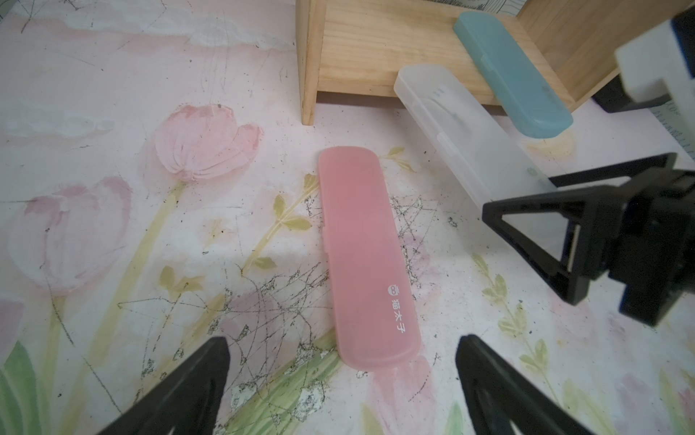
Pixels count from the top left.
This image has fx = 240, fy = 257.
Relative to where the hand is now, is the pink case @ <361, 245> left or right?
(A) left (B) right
(B)
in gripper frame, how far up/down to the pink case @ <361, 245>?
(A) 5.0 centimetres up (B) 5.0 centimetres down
(B)
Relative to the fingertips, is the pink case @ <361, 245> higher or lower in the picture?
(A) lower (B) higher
(B)
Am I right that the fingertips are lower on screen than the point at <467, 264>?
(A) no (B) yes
(B)
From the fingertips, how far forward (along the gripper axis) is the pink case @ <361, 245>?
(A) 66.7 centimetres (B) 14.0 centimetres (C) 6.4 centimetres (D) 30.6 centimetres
(B)
